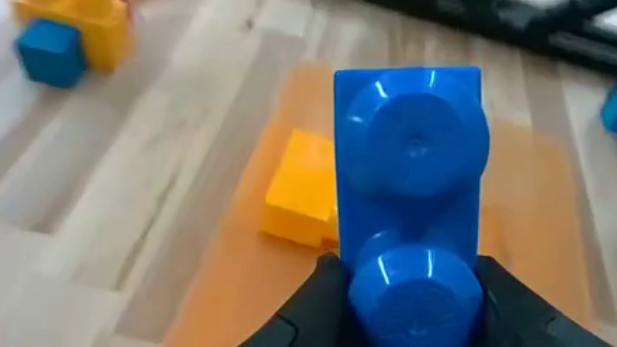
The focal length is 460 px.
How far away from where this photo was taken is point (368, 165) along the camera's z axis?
0.278ft

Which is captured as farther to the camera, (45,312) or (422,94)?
(45,312)

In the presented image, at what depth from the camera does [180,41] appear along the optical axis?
39.2 centimetres

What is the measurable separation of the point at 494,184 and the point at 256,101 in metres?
0.195

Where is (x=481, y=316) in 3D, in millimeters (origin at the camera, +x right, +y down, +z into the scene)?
(28, 23, 71)

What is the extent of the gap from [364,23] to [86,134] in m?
0.273

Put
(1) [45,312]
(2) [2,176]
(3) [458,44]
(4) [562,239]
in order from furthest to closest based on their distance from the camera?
(3) [458,44] > (4) [562,239] > (2) [2,176] > (1) [45,312]

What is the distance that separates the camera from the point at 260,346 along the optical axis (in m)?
0.064

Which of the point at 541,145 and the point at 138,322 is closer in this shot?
the point at 138,322

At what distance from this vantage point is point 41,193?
284 millimetres

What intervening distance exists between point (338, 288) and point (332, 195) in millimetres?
189

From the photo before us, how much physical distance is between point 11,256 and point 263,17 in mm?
283

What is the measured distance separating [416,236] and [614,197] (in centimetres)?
35.3

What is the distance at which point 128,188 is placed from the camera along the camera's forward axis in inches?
11.59

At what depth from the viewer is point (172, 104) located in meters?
0.345

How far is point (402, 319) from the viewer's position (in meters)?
0.079

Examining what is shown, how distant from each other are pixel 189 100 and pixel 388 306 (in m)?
0.301

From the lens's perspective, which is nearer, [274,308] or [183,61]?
[274,308]

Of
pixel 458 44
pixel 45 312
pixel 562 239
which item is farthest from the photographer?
pixel 458 44

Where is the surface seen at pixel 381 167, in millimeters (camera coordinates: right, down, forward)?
(14, -1, 84)

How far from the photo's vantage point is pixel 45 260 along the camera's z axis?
0.845 feet

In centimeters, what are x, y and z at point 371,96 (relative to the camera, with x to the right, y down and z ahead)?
(1.2, -1.4, 8.6)

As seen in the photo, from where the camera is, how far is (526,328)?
6.3 centimetres
